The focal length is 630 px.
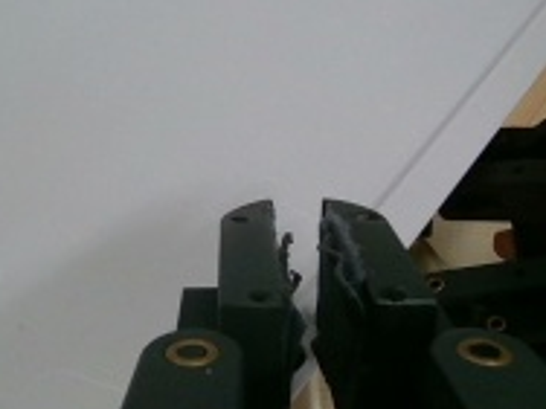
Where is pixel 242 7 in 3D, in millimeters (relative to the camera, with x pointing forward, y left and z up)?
(144, 7, 44)

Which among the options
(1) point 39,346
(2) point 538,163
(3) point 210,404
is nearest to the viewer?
(3) point 210,404

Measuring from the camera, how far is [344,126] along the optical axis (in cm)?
13.5

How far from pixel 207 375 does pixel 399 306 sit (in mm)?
26

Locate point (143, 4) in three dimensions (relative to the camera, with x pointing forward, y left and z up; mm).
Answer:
(140, 29, 44)

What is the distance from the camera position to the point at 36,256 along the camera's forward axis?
110 millimetres

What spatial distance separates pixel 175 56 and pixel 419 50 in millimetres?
55

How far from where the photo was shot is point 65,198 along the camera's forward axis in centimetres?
11.6

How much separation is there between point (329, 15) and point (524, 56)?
4.6 centimetres

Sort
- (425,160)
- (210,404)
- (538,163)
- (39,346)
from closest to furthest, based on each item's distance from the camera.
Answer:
(210,404) → (39,346) → (425,160) → (538,163)

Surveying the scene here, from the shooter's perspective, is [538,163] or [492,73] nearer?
[492,73]

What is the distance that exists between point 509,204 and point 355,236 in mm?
137

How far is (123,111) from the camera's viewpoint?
12.7cm

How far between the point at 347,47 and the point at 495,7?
0.041 m

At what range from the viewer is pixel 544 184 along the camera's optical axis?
7.96 inches

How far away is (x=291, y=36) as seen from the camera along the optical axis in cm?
14.3

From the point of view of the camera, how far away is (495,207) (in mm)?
217

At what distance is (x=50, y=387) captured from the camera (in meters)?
0.095

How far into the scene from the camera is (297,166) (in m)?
0.125

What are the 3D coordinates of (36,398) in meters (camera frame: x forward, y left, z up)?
(0.094, 0.037, -0.030)

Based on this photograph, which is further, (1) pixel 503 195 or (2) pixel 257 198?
(1) pixel 503 195

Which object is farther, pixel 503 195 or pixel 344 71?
pixel 503 195

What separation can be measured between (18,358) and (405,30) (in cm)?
10.9
